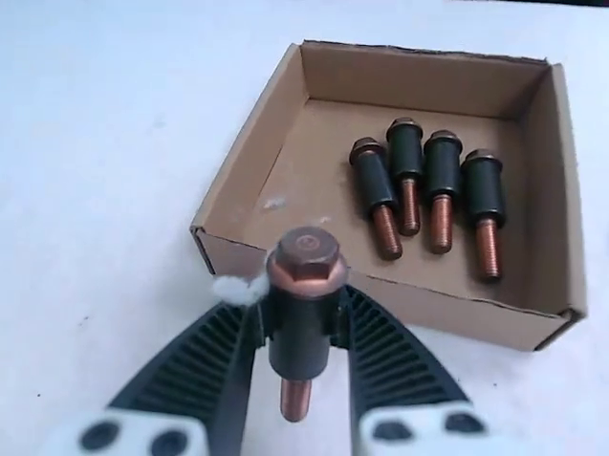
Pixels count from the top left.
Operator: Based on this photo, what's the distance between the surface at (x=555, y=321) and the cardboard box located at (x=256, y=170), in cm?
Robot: 16.0
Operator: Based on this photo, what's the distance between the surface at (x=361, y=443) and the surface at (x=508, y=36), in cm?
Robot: 35.7
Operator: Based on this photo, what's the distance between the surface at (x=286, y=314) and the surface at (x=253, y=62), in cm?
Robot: 28.0
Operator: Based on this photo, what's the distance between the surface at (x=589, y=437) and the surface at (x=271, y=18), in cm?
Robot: 37.7
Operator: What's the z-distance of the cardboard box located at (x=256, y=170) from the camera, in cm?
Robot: 24.0
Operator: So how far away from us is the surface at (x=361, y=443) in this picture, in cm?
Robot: 7.5
